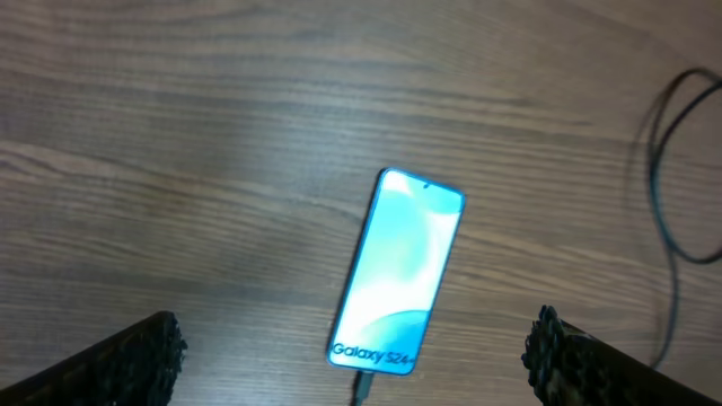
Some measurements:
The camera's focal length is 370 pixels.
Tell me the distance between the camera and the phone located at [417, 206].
28.7 cm.
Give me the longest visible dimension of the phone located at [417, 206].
15.7 cm.
